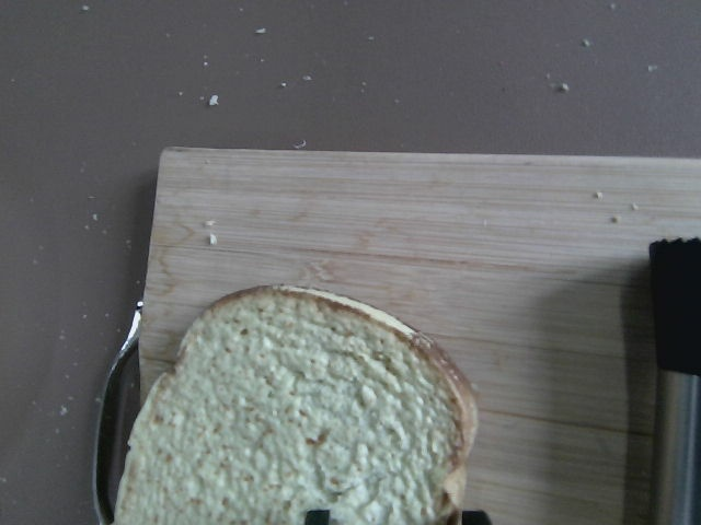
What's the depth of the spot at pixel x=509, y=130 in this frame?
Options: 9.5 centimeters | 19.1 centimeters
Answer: 19.1 centimeters
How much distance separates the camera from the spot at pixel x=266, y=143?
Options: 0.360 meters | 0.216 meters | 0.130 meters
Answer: 0.216 meters
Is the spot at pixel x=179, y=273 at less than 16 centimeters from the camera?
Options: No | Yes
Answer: No
